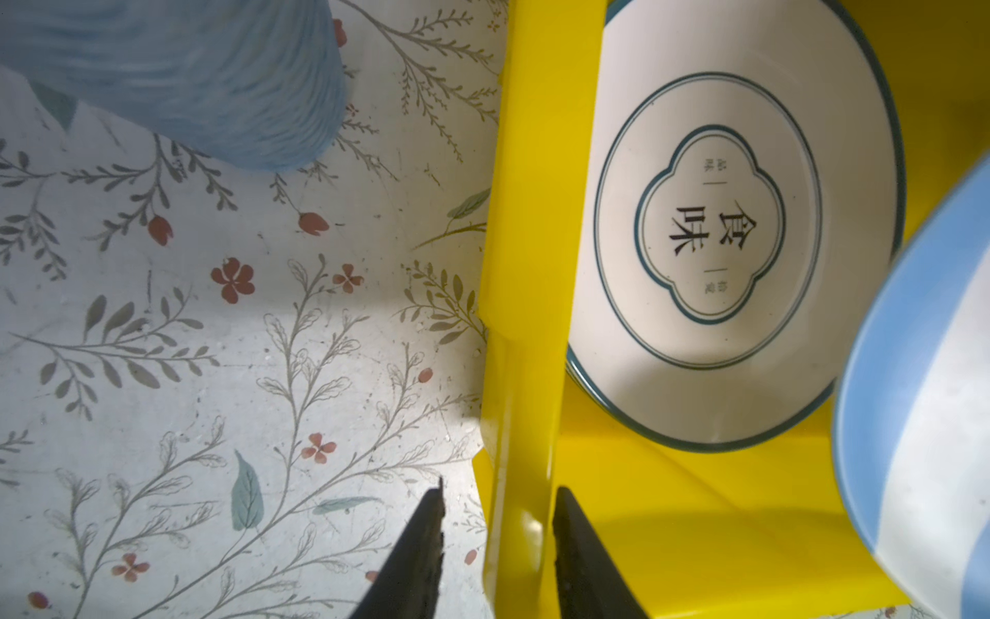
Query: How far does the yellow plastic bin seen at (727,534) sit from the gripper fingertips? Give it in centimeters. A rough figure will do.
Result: 9 cm
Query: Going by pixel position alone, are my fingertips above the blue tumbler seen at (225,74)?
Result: no
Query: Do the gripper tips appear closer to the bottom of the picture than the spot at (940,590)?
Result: no
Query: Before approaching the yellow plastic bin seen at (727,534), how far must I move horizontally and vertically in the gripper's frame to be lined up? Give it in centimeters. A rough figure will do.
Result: right by 8 cm, down by 3 cm
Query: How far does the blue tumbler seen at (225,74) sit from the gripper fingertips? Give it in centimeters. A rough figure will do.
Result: 11 cm
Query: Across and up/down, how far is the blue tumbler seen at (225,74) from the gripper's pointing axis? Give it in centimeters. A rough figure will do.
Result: left by 6 cm, up by 10 cm
